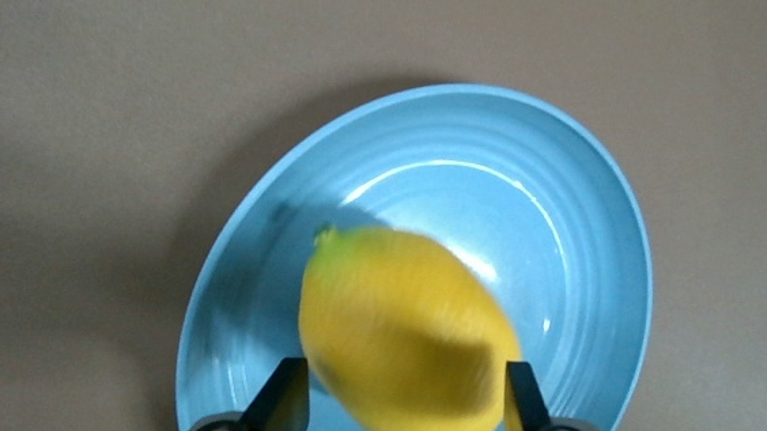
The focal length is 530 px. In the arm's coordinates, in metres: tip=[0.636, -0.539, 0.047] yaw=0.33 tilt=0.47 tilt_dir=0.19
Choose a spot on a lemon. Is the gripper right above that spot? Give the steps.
Lemon: pixel (405, 337)
Where the gripper would land: (406, 400)
Gap right in the picture ≈ -0.005 m
Gap up in the picture ≈ 0.026 m
Picture right, in the arm's axes = (cos(yaw), sin(yaw)) = (cos(0.33), sin(0.33)) = (0.946, 0.324)
Picture up, in the arm's axes = (-sin(yaw), cos(yaw)) = (-0.324, 0.946)
Move = gap right × picture right + gap up × picture up = -0.005 × (0.946, 0.324) + 0.026 × (-0.324, 0.946) = (-0.013, 0.023) m
Goal = tip + move = (0.636, -0.539) + (-0.013, 0.023) = (0.623, -0.516) m
Distance to move = √((-0.013)² + 0.023²) = 0.026 m
Lined up (within 0.02 m)? 0.026 ≥ 0.02, so no
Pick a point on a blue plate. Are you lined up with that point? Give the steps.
Blue plate: pixel (484, 169)
Where the gripper would land: (406, 400)
Gap right in the picture ≈ 0.053 m
Gap up in the picture ≈ 0.066 m
Picture right, in the arm's axes = (cos(yaw), sin(yaw)) = (cos(0.33), sin(0.33)) = (0.946, 0.324)
Picture up, in the arm's axes = (-sin(yaw), cos(yaw)) = (-0.324, 0.946)
Move = gap right × picture right + gap up × picture up = 0.053 × (0.946, 0.324) + 0.066 × (-0.324, 0.946) = (0.029, 0.080) m
Goal = tip + move = (0.636, -0.539) + (0.029, 0.080) = (0.665, -0.459) m
Distance to move = √(0.029² + 0.080²) = 0.085 m
Lined up (within 0.02 m)? 0.085 ≥ 0.02, so no
